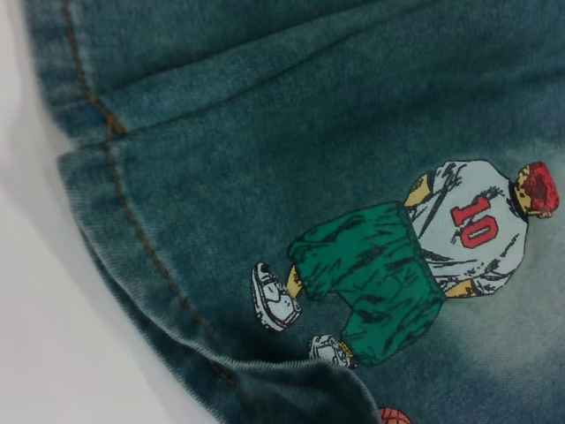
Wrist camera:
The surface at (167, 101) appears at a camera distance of 18.1 centimeters.
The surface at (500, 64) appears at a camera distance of 23.9 centimeters.
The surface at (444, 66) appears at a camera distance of 23.0 centimeters.
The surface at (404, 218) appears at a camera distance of 22.3 centimeters.
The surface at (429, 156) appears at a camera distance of 22.8 centimeters.
